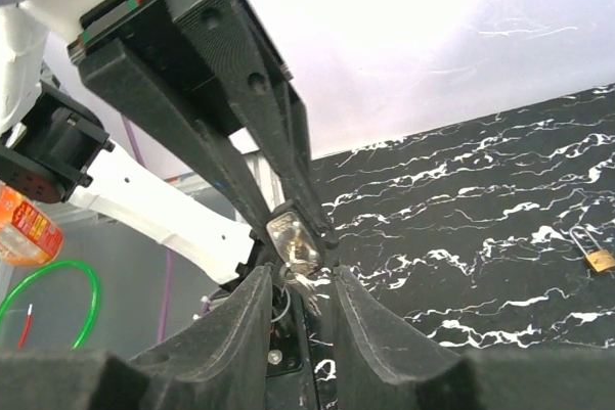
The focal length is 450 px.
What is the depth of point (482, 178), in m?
0.70
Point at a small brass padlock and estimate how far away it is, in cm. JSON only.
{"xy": [602, 262], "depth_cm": 57.5}
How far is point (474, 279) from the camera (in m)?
0.60
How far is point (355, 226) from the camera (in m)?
0.69
